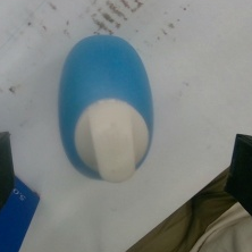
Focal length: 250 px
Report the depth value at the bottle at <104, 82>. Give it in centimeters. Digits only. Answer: 11.6
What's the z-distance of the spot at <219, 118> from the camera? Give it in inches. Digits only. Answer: 12.7
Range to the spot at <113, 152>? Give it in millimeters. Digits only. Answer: 99
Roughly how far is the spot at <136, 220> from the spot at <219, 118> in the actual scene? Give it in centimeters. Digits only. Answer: 17.1
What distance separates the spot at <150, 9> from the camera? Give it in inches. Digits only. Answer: 11.0
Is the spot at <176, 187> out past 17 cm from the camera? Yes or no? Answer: Yes.
